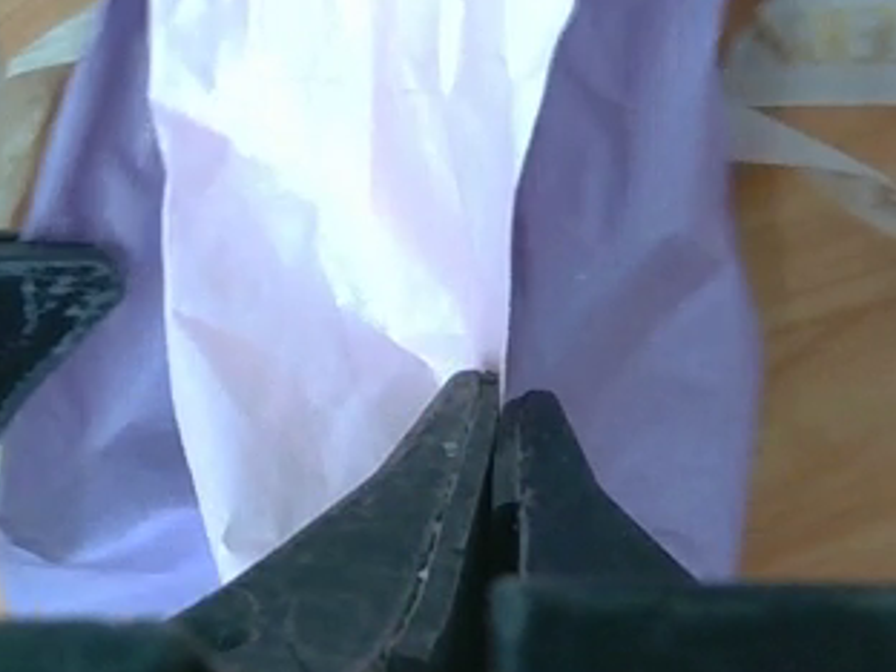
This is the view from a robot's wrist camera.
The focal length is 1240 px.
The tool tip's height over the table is 3.7 inches.
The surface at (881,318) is 0.0 inches above the table.
